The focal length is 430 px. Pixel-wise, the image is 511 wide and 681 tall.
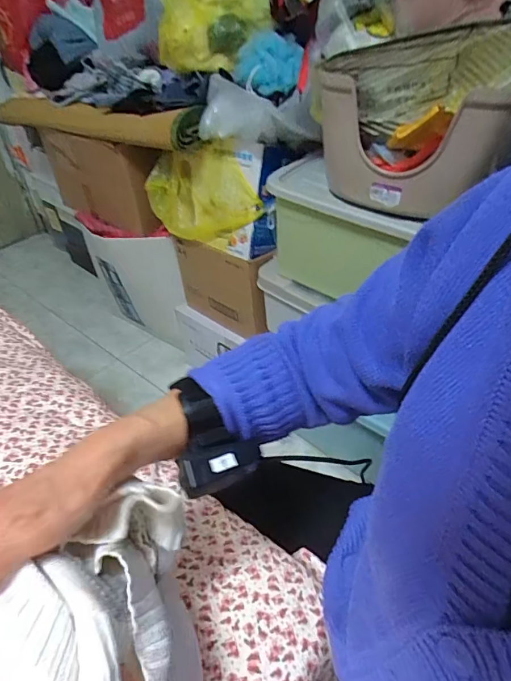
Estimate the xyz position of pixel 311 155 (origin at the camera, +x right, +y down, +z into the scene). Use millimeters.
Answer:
(121, -396, 927)

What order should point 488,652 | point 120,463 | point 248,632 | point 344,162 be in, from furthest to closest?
point 344,162 > point 248,632 > point 120,463 > point 488,652

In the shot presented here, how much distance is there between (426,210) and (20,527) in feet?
2.272

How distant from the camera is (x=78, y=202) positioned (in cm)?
135.2

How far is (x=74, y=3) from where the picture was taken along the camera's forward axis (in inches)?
52.05

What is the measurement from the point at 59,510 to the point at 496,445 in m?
0.267

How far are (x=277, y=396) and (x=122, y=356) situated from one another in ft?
4.029

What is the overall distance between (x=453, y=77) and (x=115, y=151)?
31.53 inches

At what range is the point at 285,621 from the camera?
1.405ft

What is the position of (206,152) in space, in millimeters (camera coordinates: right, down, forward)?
(-113, -440, 1012)

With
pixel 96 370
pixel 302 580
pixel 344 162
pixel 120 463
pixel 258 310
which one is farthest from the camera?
pixel 96 370

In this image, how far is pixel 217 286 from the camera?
114.8cm

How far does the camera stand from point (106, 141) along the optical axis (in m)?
1.088

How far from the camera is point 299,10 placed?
2.941ft

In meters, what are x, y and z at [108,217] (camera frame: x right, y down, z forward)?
(-0.434, -0.362, 1.275)

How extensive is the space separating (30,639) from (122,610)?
58mm

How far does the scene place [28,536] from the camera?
28.1cm

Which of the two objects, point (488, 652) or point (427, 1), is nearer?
point (488, 652)

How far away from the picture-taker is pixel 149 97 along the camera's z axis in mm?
1017

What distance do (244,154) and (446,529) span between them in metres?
0.892

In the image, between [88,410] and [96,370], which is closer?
[88,410]

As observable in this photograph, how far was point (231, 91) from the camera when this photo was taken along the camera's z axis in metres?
0.883

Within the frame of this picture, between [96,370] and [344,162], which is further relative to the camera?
[96,370]
